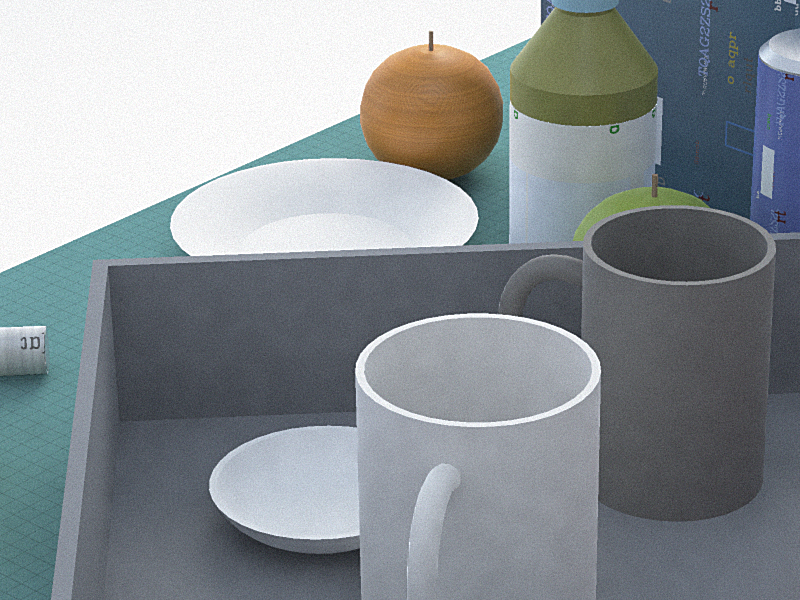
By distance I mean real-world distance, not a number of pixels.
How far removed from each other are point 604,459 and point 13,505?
23.4cm

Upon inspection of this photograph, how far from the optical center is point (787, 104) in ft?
3.433

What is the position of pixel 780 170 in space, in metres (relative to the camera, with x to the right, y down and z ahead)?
(0.163, -0.055, 1.061)

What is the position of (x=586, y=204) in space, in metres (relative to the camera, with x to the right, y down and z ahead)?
(0.084, -0.043, 1.118)

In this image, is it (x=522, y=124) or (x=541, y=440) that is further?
(x=522, y=124)

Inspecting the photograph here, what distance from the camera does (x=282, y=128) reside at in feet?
9.835

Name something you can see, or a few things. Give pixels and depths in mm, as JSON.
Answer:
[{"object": "bowl", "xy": [293, 489], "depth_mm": 979}, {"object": "mug", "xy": [673, 354], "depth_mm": 929}]

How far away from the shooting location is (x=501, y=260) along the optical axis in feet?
3.338

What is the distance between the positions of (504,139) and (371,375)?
0.468 meters

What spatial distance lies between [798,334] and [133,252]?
0.338 meters

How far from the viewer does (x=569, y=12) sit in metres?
1.103

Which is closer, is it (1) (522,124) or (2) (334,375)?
(2) (334,375)

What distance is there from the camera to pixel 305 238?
1.201 metres

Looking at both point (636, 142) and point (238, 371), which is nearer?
point (238, 371)

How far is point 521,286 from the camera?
97.6cm

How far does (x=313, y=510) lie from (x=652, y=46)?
34.5 cm

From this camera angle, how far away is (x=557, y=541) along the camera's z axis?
848 mm

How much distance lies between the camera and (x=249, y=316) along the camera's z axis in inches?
40.23
